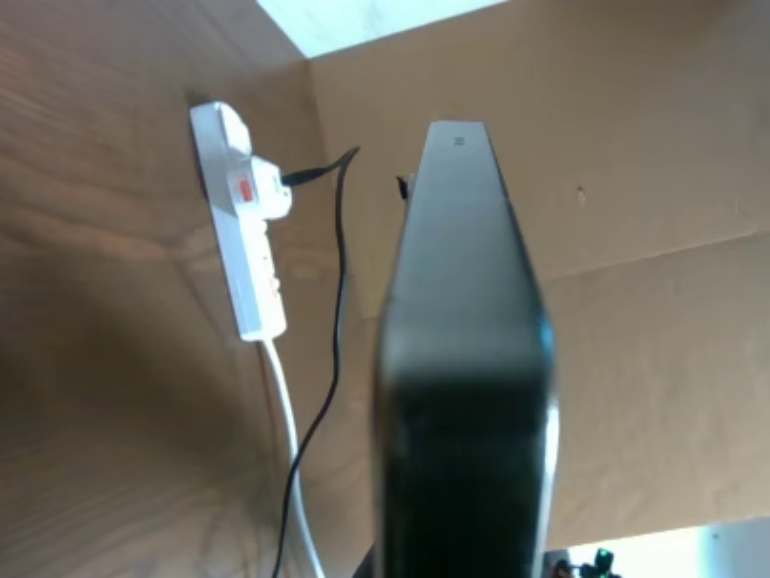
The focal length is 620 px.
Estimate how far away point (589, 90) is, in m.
0.915
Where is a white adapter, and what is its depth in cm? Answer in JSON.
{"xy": [250, 197], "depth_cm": 51.2}
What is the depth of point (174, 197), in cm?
47.4
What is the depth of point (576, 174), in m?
0.922
